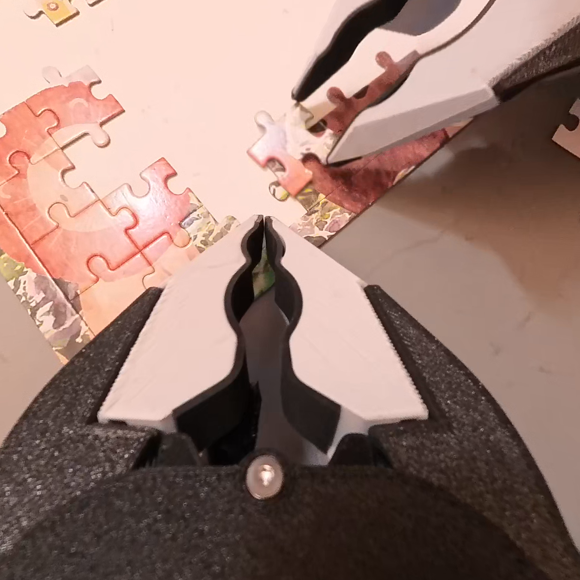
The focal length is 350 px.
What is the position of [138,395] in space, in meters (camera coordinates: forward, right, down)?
(0.068, -0.030, 0.020)

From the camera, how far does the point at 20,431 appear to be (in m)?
0.061

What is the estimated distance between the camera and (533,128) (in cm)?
17.5

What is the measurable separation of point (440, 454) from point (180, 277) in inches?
2.87

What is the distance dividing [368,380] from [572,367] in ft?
0.449

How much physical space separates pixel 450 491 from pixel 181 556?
0.041m

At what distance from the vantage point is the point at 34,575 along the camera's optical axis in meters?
0.044

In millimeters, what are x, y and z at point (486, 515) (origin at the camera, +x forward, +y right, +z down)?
(57, 28, 32)

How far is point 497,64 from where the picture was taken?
0.322ft

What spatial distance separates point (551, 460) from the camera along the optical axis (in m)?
0.155

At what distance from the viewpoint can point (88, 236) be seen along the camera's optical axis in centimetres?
14.2

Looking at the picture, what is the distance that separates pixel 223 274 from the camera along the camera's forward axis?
0.323 ft

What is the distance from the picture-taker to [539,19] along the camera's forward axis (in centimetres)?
9.0

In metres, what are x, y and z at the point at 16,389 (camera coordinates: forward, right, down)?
(0.133, -0.108, 0.037)

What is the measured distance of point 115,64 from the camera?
0.502 ft
